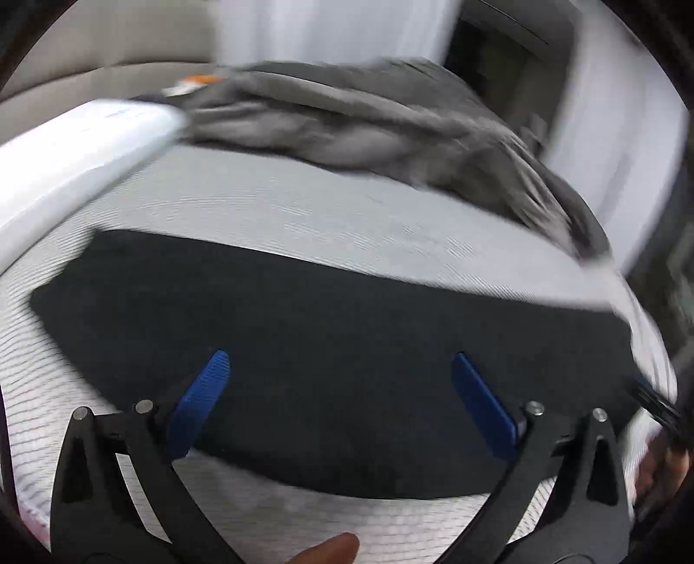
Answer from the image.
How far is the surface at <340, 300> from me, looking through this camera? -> Maybe 10.8in.
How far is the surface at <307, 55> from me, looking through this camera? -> Maybe 52.8in.
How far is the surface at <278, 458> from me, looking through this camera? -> Maybe 5.6in.
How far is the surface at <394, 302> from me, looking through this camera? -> Maybe 11.5in.
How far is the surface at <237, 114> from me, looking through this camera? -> Maybe 20.9in.
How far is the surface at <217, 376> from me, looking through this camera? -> Maybe 4.1in.
